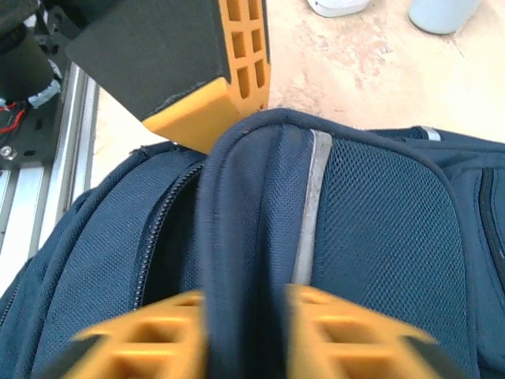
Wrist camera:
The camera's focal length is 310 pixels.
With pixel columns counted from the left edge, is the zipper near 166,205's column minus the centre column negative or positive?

negative

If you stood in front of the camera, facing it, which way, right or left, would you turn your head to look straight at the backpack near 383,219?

left

